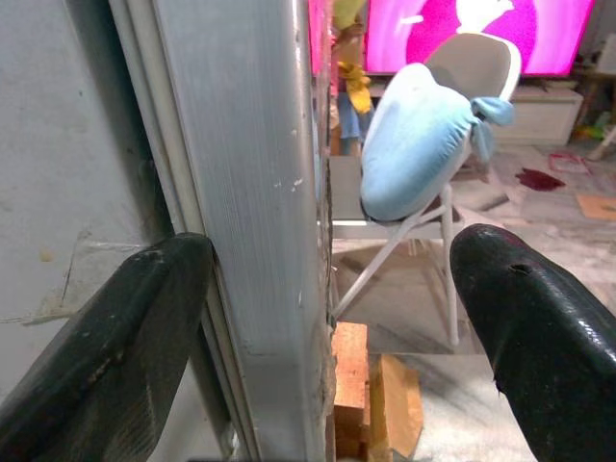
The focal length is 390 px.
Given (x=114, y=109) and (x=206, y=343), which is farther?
(x=206, y=343)

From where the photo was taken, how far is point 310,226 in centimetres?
10.0

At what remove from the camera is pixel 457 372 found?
100.0 cm

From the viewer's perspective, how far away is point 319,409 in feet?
0.483

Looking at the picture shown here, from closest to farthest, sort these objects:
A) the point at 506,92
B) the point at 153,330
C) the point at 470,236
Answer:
the point at 153,330 → the point at 470,236 → the point at 506,92

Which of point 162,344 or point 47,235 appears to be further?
point 47,235

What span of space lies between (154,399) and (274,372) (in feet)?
0.198

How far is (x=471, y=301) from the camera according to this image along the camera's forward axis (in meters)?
0.092

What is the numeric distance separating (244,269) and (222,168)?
0.028m

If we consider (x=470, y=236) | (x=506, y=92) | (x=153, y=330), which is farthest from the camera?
(x=506, y=92)

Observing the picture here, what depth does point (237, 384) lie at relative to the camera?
13.1 cm

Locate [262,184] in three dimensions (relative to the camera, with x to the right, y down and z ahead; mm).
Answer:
(-11, -10, 88)

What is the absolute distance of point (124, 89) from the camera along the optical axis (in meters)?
0.083

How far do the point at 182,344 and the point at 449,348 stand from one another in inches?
43.17

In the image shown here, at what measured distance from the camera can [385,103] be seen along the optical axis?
1001mm

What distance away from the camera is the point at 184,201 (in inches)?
3.68

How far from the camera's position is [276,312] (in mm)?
110

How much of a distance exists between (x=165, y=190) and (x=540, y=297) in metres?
0.082

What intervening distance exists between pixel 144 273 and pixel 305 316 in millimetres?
52

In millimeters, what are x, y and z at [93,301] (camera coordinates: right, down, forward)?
(-37, 12, 67)

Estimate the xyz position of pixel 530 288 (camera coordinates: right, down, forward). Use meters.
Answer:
(0.039, 0.010, 0.070)

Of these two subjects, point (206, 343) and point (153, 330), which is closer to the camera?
point (153, 330)
